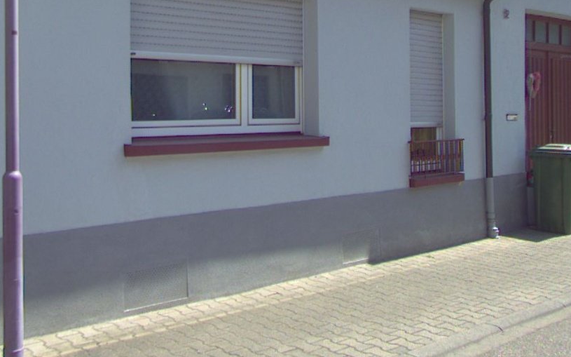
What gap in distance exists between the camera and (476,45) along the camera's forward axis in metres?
8.64

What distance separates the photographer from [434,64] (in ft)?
27.2

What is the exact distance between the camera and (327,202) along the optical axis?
6.80 metres

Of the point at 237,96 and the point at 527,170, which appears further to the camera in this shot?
the point at 527,170

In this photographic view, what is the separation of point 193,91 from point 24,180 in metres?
2.04

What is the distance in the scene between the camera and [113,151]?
200 inches

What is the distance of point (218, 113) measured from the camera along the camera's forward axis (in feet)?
20.9

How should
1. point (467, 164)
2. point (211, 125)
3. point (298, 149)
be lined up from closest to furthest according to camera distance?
point (211, 125) → point (298, 149) → point (467, 164)

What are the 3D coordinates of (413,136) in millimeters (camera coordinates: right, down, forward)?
(1427, -474, 8184)

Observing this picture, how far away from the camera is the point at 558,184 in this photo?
9336 millimetres

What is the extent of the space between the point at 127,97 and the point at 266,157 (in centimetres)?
152

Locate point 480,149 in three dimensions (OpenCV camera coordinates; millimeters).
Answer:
(2304, -354, 8799)

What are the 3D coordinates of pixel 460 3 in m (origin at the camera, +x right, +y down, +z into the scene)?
(2.03, -1.98, 8.35)

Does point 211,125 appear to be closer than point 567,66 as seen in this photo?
Yes

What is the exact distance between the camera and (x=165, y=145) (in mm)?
5283

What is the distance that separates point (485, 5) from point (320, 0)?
9.83 ft

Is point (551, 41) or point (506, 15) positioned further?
point (551, 41)

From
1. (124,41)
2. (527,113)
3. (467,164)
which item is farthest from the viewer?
(527,113)

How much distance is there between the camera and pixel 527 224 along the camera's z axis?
970 cm

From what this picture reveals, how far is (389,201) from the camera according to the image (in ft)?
24.5

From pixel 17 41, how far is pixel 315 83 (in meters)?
3.41

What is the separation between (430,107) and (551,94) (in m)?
3.28

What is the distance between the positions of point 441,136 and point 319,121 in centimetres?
235
